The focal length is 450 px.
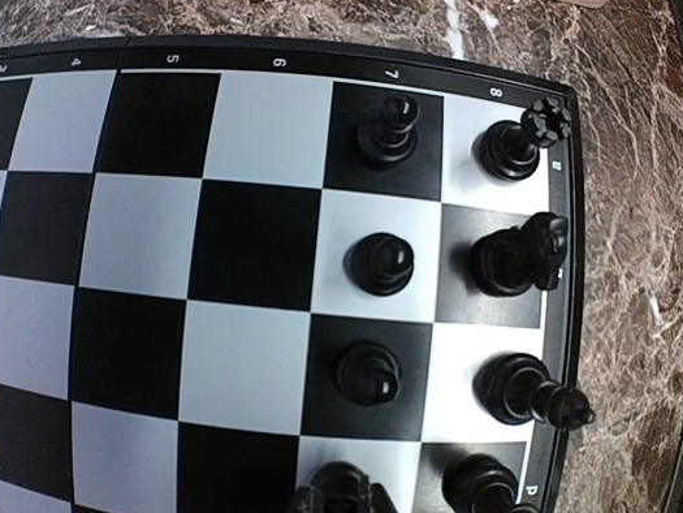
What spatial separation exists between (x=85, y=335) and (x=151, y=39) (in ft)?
0.288

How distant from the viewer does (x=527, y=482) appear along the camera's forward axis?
4.30 inches

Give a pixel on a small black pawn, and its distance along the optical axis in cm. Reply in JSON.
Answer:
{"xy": [340, 483], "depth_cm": 9.8}

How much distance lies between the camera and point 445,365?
0.111 metres

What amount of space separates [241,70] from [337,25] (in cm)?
4.3

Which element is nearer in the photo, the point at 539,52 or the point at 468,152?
the point at 468,152

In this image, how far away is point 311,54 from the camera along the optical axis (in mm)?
118

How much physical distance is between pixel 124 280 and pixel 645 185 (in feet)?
0.584

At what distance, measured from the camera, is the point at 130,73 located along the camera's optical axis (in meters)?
0.114

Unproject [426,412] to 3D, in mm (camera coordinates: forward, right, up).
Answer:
(109, 22, -40)

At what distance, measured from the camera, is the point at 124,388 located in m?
0.104

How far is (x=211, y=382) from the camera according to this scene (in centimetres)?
10.6

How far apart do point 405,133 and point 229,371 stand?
0.241 ft

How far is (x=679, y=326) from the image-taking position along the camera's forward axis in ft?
0.446

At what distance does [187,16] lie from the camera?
5.28 inches

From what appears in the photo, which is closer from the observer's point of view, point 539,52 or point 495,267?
point 495,267

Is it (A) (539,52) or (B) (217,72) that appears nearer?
(B) (217,72)

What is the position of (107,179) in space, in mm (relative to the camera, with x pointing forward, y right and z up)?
(110, -64, 21)
